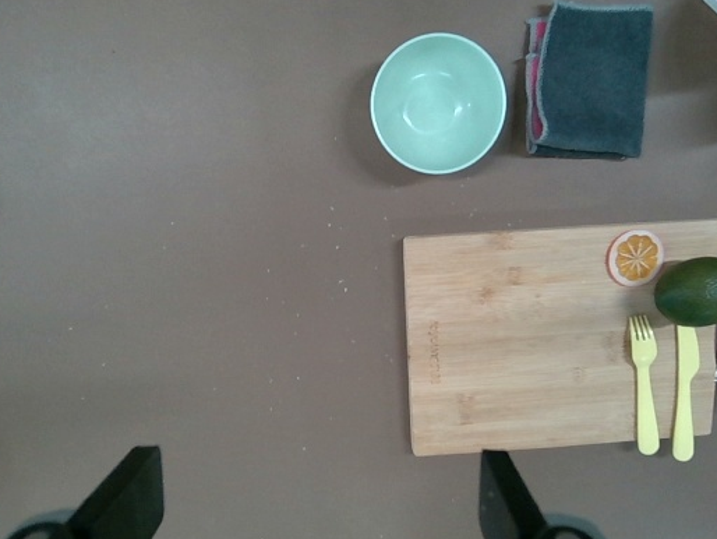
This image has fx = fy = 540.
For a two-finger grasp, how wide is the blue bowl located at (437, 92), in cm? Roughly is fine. 12 centimeters
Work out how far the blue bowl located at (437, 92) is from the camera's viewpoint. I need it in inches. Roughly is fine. 20 inches
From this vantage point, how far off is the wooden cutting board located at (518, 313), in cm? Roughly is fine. 55 centimeters
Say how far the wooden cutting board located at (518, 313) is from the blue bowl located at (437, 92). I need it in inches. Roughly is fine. 9 inches
